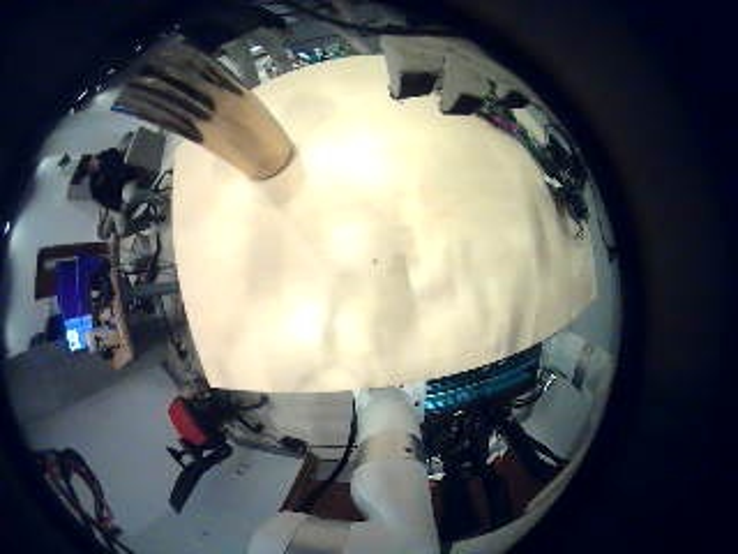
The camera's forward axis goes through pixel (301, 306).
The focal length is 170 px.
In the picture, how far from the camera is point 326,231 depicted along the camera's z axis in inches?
9.71

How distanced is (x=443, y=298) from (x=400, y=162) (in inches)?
8.29

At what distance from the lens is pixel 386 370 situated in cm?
24.4

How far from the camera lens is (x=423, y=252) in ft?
0.662

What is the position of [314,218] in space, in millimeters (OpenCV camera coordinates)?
(17, -138, 248)

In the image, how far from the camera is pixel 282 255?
0.276 metres

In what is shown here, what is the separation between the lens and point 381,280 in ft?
0.749

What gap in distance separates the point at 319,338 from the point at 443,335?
0.190 metres

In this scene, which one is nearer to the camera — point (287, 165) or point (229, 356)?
point (287, 165)

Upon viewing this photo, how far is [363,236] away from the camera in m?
0.231

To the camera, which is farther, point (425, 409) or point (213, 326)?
point (213, 326)

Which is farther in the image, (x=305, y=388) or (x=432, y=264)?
(x=305, y=388)

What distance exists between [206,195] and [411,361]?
52.2 centimetres

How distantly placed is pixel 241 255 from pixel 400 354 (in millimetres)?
320

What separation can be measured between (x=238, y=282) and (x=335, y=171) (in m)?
0.256

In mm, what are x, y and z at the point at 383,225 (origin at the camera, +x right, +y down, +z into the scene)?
(114, -117, 217)

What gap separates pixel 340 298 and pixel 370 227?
11.4 cm

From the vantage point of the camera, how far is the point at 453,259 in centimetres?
18.4

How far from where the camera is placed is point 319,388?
28.9 cm

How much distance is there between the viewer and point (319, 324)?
0.274 meters

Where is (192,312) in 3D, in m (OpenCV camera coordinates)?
(-0.272, 0.013, 0.378)
